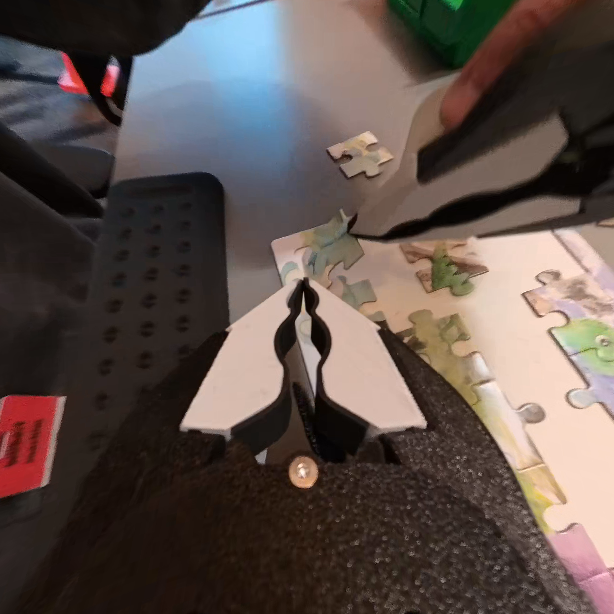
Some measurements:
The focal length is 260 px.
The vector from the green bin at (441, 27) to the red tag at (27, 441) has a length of 0.467 meters.
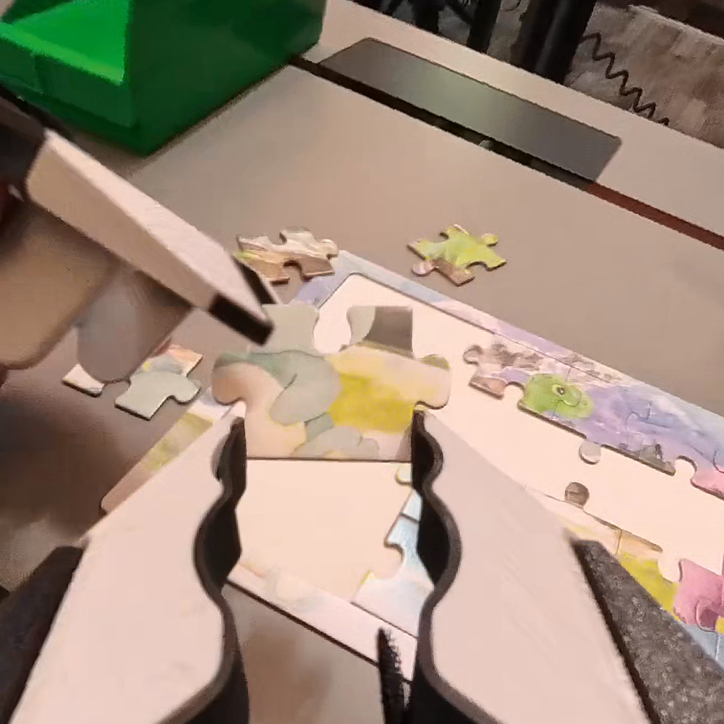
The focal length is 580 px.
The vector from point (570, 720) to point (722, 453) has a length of 0.294 meters.
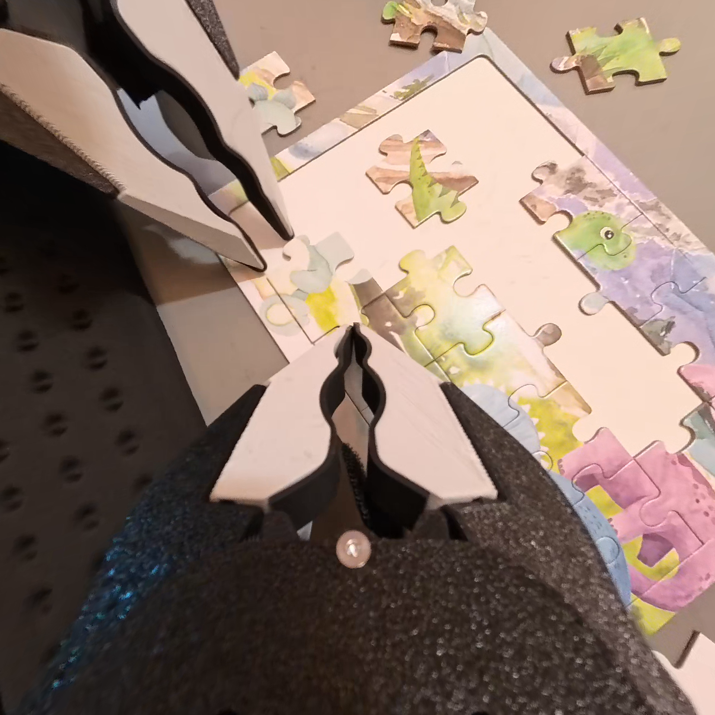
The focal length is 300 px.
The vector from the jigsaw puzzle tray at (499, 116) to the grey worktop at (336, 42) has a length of 0.114 meters.
